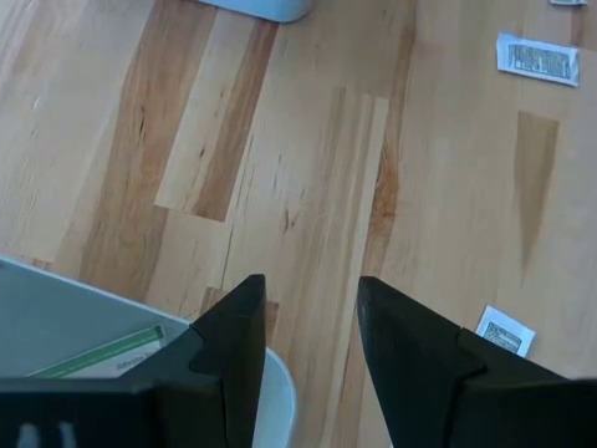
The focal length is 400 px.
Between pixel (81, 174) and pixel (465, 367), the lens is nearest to pixel (465, 367).
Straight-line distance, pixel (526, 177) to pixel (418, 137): eight centimetres.
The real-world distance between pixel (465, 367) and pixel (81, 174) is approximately twenty-four centimetres.
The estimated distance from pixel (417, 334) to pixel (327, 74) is twenty-four centimetres.
